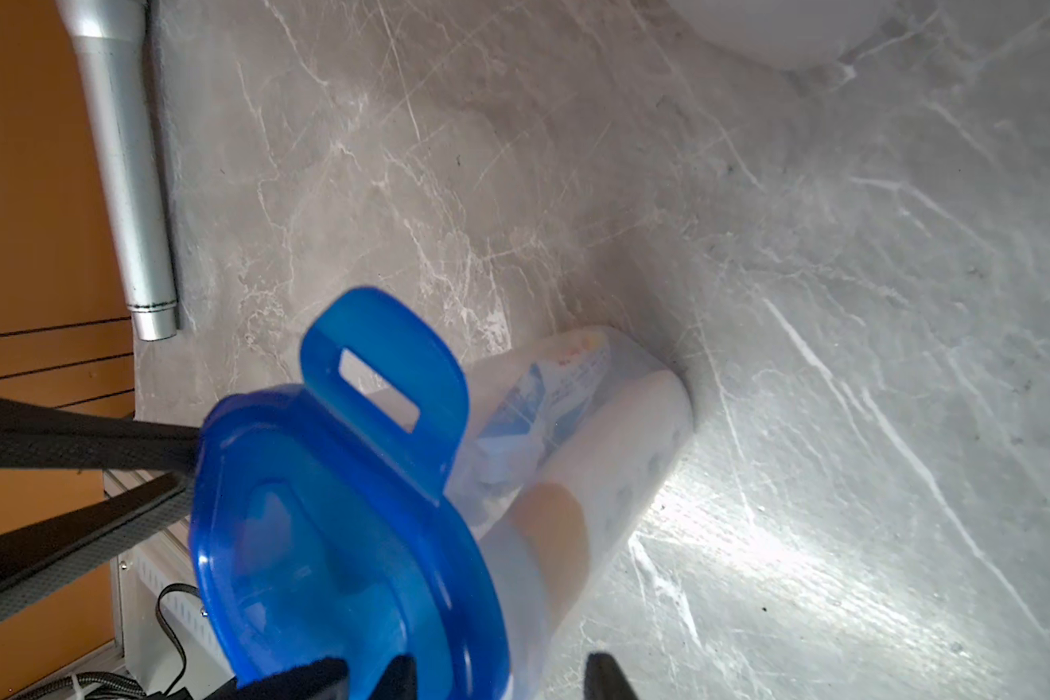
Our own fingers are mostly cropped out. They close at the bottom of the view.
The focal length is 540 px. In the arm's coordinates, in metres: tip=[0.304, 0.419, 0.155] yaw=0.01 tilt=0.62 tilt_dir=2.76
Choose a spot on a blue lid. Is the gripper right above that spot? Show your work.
Blue lid: pixel (355, 596)
Where the gripper would land: (503, 682)
Gap right in the image ≈ -0.029 m
Gap up in the image ≈ 0.009 m
Image right, in the arm's axes = (cos(yaw), sin(yaw)) = (cos(0.01), sin(0.01)) = (1.000, 0.010)
Image up, in the arm's axes = (-sin(yaw), cos(yaw)) = (-0.010, 1.000)
Move = gap right × image right + gap up × image up = -0.029 × (1.000, 0.010) + 0.009 × (-0.010, 1.000) = (-0.029, 0.009) m
New position = tip + move = (0.304, 0.419) + (-0.029, 0.009) = (0.275, 0.428) m
Length of the move = √((-0.029)² + 0.009²) = 0.030 m
Lined up (within 0.02 m)? 0.030 ≥ 0.02, so no
